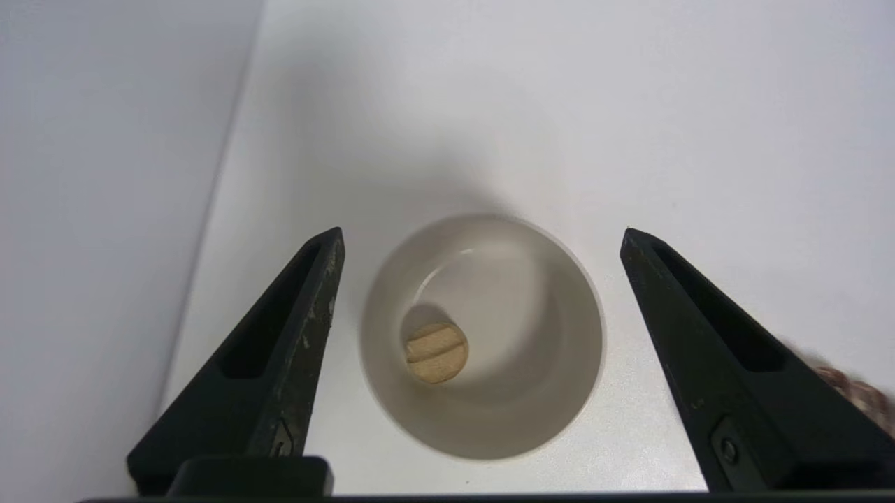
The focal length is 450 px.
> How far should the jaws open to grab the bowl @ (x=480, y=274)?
11.4 cm.
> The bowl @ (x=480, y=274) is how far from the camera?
26.3 cm.
